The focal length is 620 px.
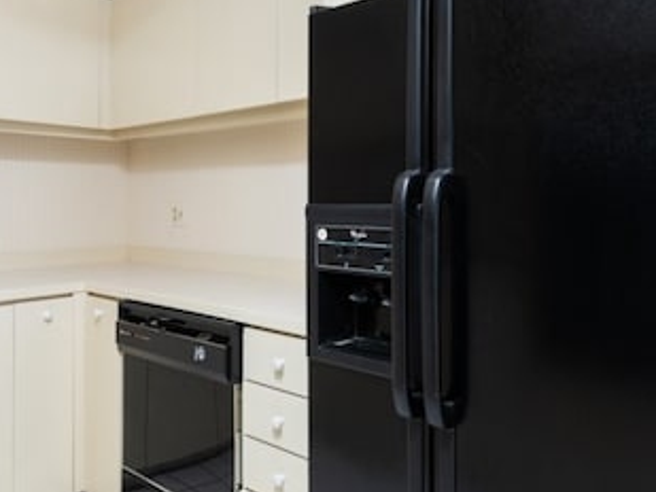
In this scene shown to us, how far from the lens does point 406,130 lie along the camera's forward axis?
1165mm

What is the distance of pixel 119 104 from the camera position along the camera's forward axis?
8.55ft

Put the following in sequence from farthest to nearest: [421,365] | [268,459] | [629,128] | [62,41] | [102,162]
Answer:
1. [102,162]
2. [62,41]
3. [268,459]
4. [421,365]
5. [629,128]

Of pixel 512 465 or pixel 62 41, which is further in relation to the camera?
pixel 62 41

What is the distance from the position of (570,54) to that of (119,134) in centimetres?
222

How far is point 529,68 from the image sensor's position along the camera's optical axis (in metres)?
1.02

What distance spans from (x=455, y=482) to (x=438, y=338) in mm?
250

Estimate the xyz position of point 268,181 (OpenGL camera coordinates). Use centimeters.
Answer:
(-25, 26, -243)

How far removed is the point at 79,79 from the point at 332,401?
1.93 metres

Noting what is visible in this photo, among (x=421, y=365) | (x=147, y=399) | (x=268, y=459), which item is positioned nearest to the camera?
(x=421, y=365)

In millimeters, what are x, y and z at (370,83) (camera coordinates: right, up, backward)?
(75, 317, -1213)

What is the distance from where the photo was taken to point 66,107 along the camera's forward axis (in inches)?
98.0

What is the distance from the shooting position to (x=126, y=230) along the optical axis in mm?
3067

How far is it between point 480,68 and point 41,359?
182 cm

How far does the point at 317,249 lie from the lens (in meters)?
1.33

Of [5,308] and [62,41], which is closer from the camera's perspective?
[5,308]

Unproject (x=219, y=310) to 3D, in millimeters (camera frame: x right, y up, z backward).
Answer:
(-318, -183, -1765)

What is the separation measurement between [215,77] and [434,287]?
1450 millimetres

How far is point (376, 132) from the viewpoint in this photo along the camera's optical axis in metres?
1.21

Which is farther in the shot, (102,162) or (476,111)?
(102,162)

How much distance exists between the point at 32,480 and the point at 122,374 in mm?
523

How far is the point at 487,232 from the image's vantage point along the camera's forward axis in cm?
107

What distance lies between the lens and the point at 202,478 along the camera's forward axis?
1.88 metres
